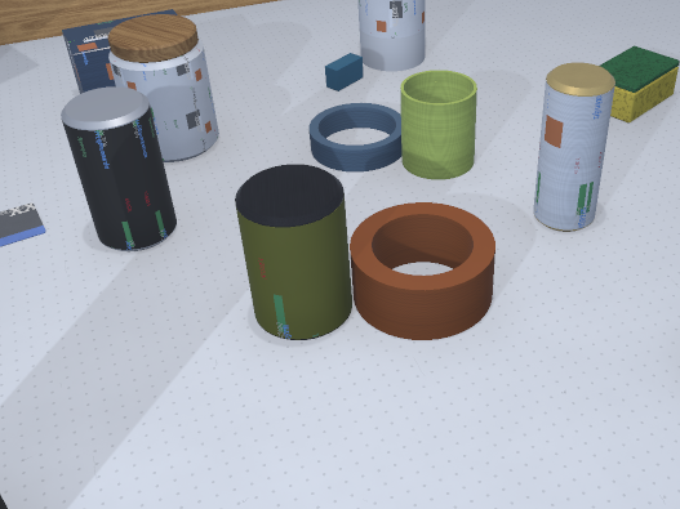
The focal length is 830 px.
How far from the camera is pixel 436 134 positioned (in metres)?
0.740

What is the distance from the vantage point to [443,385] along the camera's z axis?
1.851 feet

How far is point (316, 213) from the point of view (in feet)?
1.795

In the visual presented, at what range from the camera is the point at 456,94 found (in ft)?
2.565

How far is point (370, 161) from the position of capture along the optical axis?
2.568ft

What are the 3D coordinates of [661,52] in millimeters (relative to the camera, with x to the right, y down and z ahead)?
(382, -241, 960)

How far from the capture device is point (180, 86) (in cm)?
77.5

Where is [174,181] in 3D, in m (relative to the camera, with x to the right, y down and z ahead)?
(-0.154, -0.069, 0.795)

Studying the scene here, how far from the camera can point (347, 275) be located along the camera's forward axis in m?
0.602

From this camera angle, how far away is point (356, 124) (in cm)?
85.3

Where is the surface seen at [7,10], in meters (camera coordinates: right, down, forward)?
(-0.402, -0.296, 1.049)

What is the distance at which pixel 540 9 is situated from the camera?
1.080 m
